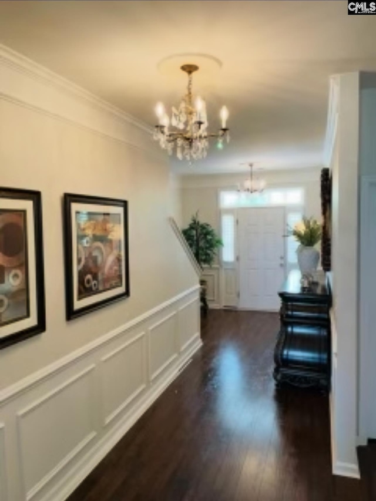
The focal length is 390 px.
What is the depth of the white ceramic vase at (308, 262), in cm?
435.9
